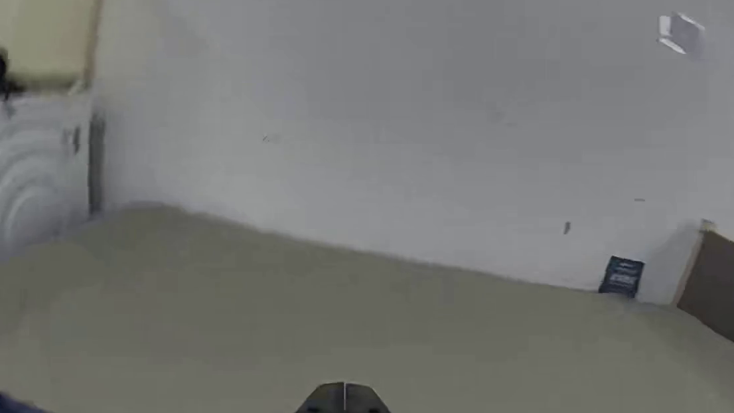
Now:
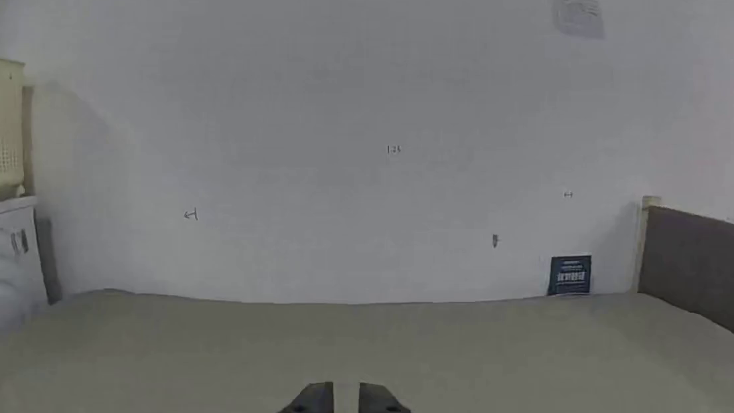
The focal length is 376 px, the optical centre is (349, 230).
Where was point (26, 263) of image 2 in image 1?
[74, 165]
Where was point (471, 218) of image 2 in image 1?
[548, 201]
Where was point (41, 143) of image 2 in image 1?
[108, 39]
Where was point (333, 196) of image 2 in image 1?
[423, 149]
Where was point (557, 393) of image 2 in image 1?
[622, 386]
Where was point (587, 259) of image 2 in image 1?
[640, 266]
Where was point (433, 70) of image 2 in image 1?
[543, 48]
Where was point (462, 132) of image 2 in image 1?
[559, 115]
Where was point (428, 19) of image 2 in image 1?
out of view
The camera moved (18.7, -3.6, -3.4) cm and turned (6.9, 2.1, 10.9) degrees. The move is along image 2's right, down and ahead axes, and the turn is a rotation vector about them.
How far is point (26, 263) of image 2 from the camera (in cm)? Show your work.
Match in image 1: (74, 165)
Lens distortion: too large to triangulate
Estimated depth ~ 96.9 cm
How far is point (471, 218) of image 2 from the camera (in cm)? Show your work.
Match in image 1: (548, 201)
Lens distortion: too large to triangulate
Estimated depth ~ 114.5 cm
